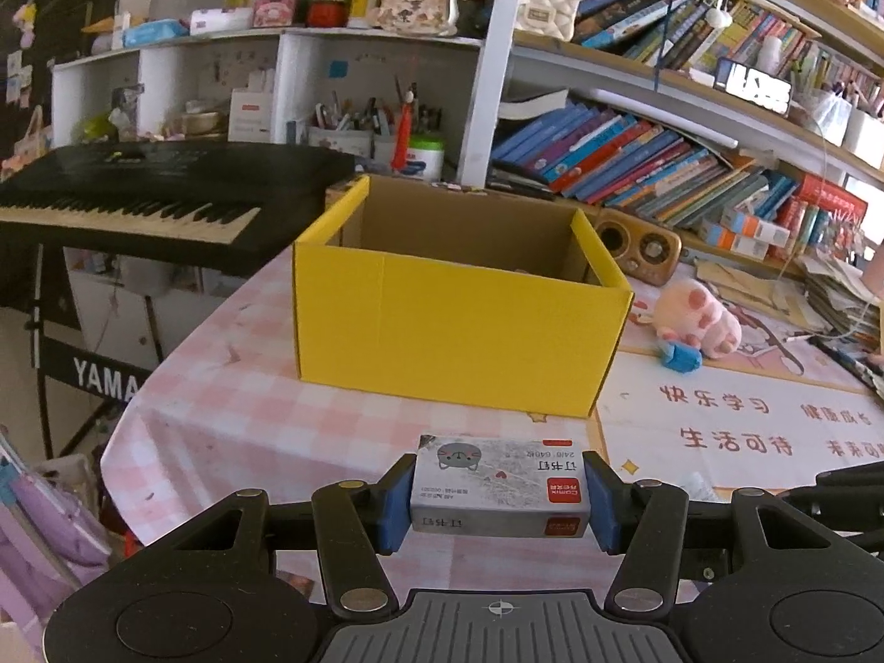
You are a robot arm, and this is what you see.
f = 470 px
Q1. which is tinier in reality, the cardboard box located at (x=426, y=291) or the pen holder located at (x=823, y=113)?
A1. pen holder

Q2. Regarding the picture, is the black keyboard located at (x=224, y=206) down or up from the small staple box located at (x=475, y=487)?
A2. up

Q3. Which side of the image would the black keyboard located at (x=224, y=206) move toward on its way to the pen holder located at (x=823, y=113), the left or the right?
A3. right

Q4. Is the small staple box located at (x=475, y=487) at a smaller or larger distance from the camera than the cardboard box located at (x=426, y=291)? Say closer or farther.
A4. closer

Q5. Tell me if the small staple box located at (x=475, y=487) is up or down from the cardboard box located at (x=426, y=291) in this photo.
A5. down

Q6. The cardboard box located at (x=426, y=291) stays put; if you carried the black keyboard located at (x=224, y=206) there, would you move it right or left across the image?
A6. right

Q7. Taking the black keyboard located at (x=224, y=206) as the reference, is the cardboard box located at (x=426, y=291) farther or closer from the camera's point of view?
A7. closer

Q8. which way does the small staple box located at (x=475, y=487) need to move to get to the black keyboard located at (x=224, y=206)? left or right?
A8. left

